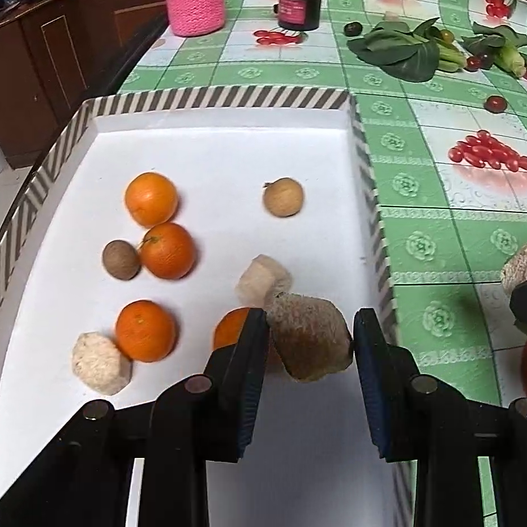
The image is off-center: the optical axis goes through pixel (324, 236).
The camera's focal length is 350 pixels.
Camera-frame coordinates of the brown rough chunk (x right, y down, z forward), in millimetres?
(0, 35, 108)
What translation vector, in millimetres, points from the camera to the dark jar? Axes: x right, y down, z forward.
(-13, -285, 374)
